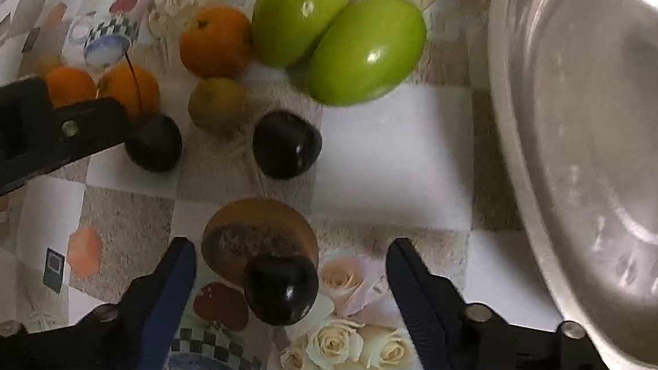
The dark cherry measures 28 millimetres across.
The depth of the dark cherry is 120 millimetres.
